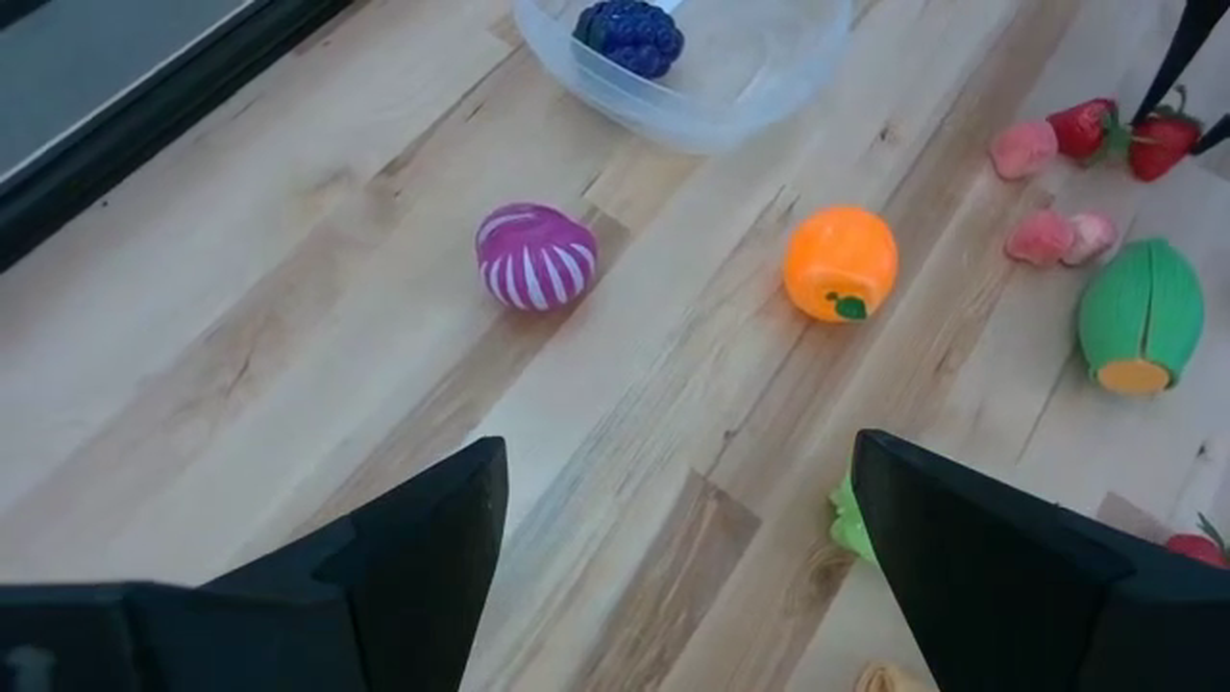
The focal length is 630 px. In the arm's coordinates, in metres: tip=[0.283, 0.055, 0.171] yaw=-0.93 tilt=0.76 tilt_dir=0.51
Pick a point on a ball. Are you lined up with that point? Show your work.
Ball: at (535, 248)
Spot straight below the gripper: (596, 555)
Error right in the image ~ -0.032 m
Error up in the image ~ 0.123 m
Image right, in the arm's axes = (cos(yaw), sin(yaw)) = (cos(-0.93), sin(-0.93)) = (0.598, -0.802)
Image up, in the arm's axes = (-sin(yaw), cos(yaw)) = (0.802, 0.598)
Move = error right * image right + error up * image up = -0.032 * (0.598, -0.802) + 0.123 * (0.802, 0.598) = (0.080, 0.099) m
New position = tip + move = (0.283, 0.055) + (0.080, 0.099) = (0.363, 0.154) m
Length of the move = sqrt(0.080**2 + 0.099**2) = 0.127 m
Lined up (within 0.02 m)? 0.127 >= 0.02, so no
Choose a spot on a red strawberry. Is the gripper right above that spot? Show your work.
Red strawberry: at (1167, 133)
Spot straight below the gripper: (596, 555)
Error right in the image ~ 0.316 m
Error up in the image ~ 0.225 m
Image right, in the arm's axes = (cos(yaw), sin(yaw)) = (cos(-0.93), sin(-0.93)) = (0.598, -0.802)
Image up, in the arm's axes = (-sin(yaw), cos(yaw)) = (0.802, 0.598)
Move = error right * image right + error up * image up = 0.316 * (0.598, -0.802) + 0.225 * (0.802, 0.598) = (0.369, -0.119) m
New position = tip + move = (0.283, 0.055) + (0.369, -0.119) = (0.652, -0.064) m
Length of the move = sqrt(0.369**2 + (-0.119)**2) = 0.388 m
Lined up (within 0.02 m)? 0.388 >= 0.02, so no
